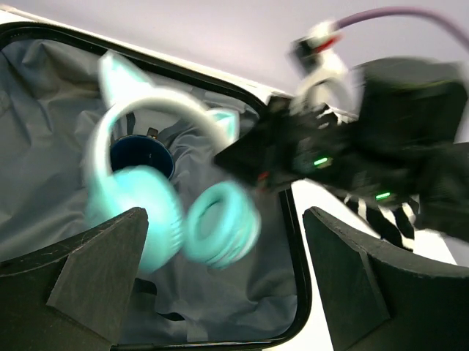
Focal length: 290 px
Which way, right or left, should the view swing so the shot moves off the zipper track at (x=13, y=32) and onto the dark blue cup at (x=133, y=150)?
1: right
2: left
1
To bring the zipper track at (x=13, y=32) toward the dark blue cup at (x=133, y=150), should the gripper drag it leftward in the image?
1: no
2: yes
1
